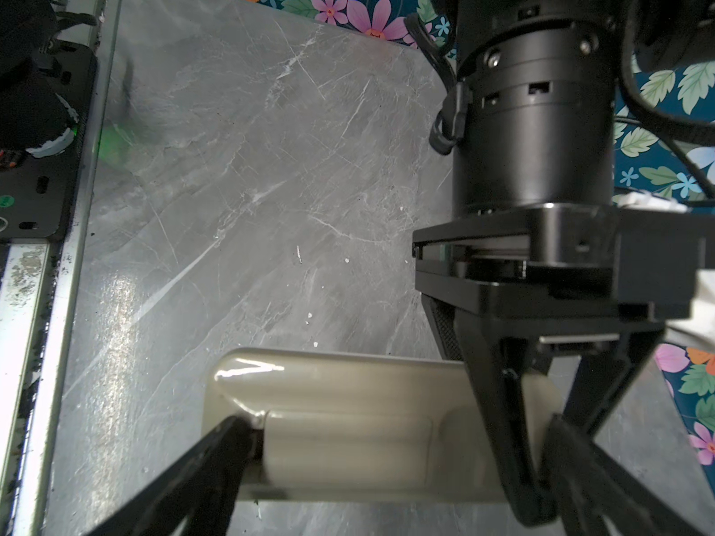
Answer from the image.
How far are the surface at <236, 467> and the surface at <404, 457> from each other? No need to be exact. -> Approximately 52 mm.
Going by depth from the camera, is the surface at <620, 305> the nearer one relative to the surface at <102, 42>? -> Yes.
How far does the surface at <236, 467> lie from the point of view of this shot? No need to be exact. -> Approximately 95 mm.
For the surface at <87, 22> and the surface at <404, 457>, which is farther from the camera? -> The surface at <87, 22>.
